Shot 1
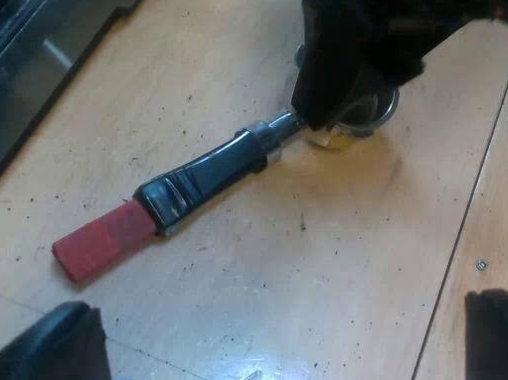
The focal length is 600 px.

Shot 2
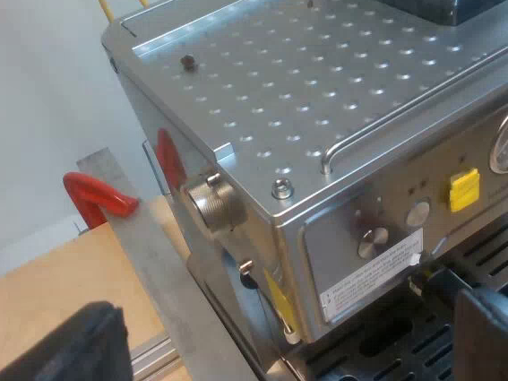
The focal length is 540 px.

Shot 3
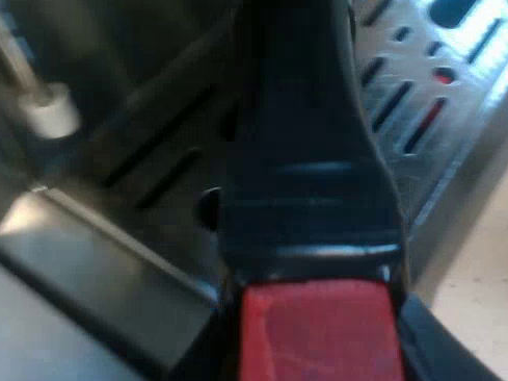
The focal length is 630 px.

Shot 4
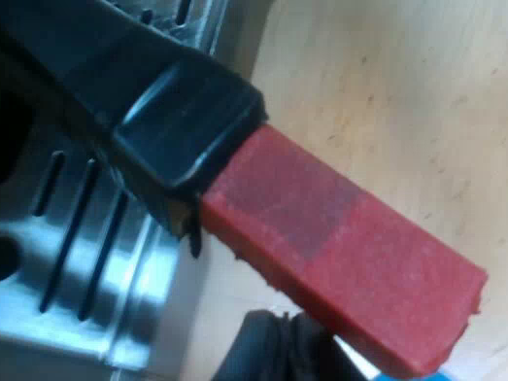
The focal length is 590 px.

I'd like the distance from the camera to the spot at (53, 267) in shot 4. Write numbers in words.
Twenty-three centimetres.
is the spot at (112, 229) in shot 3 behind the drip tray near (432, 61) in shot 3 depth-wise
No.
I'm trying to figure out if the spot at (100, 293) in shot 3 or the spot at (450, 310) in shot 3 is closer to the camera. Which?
The spot at (100, 293) in shot 3.
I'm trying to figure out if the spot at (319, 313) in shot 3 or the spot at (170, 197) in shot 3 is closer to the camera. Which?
The spot at (319, 313) in shot 3.
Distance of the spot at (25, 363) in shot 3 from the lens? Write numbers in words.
Twenty centimetres.
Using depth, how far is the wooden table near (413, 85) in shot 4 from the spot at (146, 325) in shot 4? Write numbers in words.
Twenty centimetres.
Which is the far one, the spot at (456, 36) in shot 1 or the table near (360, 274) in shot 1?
The spot at (456, 36) in shot 1.
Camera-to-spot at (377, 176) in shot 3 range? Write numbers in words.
Nine centimetres.
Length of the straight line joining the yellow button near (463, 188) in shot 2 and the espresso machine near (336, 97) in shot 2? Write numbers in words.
Eight centimetres.
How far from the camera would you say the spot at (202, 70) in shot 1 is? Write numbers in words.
Thirty-seven centimetres.
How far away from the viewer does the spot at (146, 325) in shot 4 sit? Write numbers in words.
Twenty-three centimetres.
